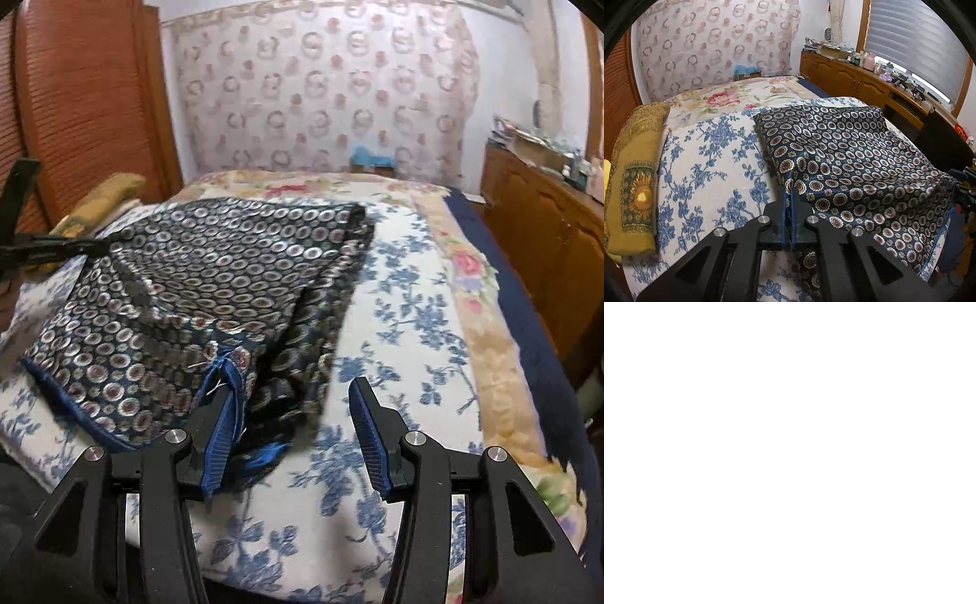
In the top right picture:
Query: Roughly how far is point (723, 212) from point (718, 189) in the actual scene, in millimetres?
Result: roughly 34 mm
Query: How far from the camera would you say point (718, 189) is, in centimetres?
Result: Depth: 16.7 cm.
